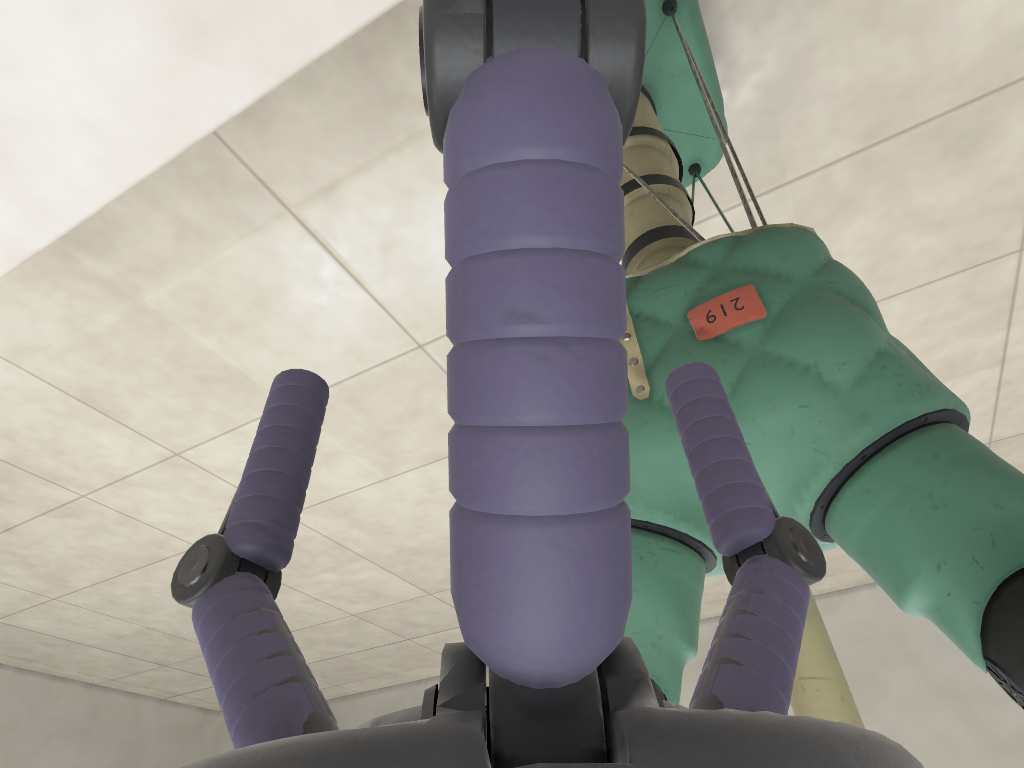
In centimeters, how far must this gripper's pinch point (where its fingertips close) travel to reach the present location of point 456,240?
8.8

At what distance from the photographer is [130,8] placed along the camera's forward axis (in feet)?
1.339

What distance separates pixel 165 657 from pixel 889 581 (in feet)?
16.549

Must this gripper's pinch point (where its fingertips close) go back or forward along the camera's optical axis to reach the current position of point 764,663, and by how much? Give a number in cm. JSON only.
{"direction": "back", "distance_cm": 3.6}

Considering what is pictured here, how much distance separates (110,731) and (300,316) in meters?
4.779

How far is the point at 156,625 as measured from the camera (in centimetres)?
374.7

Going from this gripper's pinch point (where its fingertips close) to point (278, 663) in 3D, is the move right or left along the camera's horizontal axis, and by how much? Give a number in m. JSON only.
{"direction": "left", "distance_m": 0.035}

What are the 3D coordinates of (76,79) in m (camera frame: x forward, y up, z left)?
(0.441, 0.231, 0.331)

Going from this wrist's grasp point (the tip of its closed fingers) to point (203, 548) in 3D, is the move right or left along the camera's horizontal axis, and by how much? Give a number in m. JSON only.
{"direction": "left", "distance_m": 0.058}

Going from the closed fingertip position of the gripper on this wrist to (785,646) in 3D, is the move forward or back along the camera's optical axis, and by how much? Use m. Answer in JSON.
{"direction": "back", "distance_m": 0.031}

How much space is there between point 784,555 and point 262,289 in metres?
1.850

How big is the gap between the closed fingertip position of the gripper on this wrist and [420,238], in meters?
1.582

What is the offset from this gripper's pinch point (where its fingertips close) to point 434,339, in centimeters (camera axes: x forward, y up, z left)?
(181.1, 12.8, 25.7)

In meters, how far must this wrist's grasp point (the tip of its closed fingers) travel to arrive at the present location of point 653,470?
0.436

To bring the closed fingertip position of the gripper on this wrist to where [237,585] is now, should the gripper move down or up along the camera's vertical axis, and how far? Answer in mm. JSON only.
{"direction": "down", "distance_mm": 58}

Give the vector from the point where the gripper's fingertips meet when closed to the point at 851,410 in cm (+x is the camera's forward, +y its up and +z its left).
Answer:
(35.1, -4.3, -28.3)

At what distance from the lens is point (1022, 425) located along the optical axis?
98.20 inches

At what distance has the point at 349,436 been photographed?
2.323 metres

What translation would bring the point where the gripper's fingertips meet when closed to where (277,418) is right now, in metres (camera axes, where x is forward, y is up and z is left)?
(0.003, -0.029, 0.051)

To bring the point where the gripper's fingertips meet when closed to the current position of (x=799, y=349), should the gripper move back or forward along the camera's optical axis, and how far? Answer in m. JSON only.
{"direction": "forward", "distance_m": 0.370}
